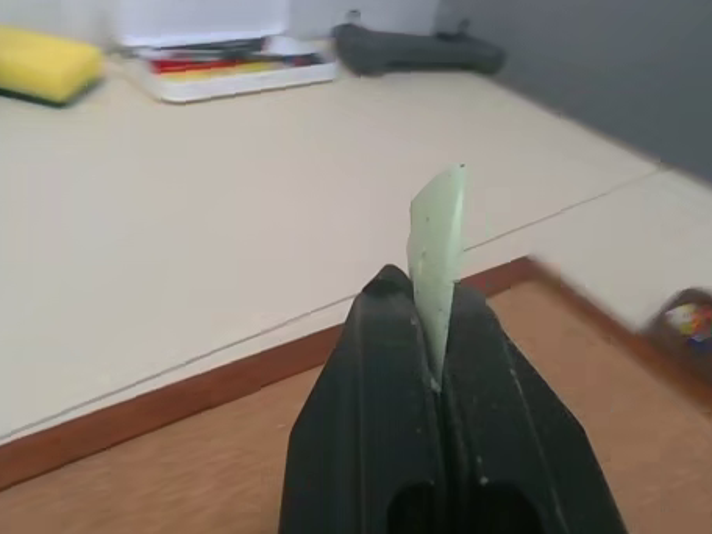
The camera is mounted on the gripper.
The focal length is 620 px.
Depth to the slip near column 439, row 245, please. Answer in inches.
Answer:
3.3 inches
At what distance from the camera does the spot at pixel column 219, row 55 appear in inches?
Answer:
23.3 inches
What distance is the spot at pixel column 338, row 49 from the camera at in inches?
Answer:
27.8 inches
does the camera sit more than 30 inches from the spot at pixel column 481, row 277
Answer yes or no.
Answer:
no
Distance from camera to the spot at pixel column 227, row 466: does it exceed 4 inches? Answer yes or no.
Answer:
yes
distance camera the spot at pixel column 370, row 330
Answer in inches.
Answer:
2.9 inches
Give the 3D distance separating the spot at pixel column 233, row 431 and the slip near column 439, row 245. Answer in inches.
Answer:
7.4 inches
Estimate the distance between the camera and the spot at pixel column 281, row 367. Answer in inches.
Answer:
10.9 inches
